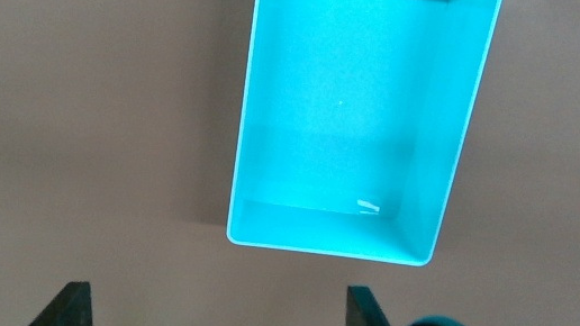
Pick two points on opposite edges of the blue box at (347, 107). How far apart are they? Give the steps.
True span ≈ 25.9 cm
Edges: (244, 95), (467, 123)
Apparent span = √((467 − 244)² + (123 − 95)²) = 225 px
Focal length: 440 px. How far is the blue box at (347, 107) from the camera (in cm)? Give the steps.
Distance from the camera = focal length × true span ÷ apparent span = 440 × 25.9 ÷ 225 = 50.6 cm
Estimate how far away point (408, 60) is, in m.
0.543
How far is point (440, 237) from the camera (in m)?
0.609
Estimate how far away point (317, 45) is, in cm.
54.1
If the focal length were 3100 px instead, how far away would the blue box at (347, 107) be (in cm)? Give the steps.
Distance from the camera = focal length × true span ÷ apparent span = 3100 × 25.9 ÷ 225 = 356.8 cm
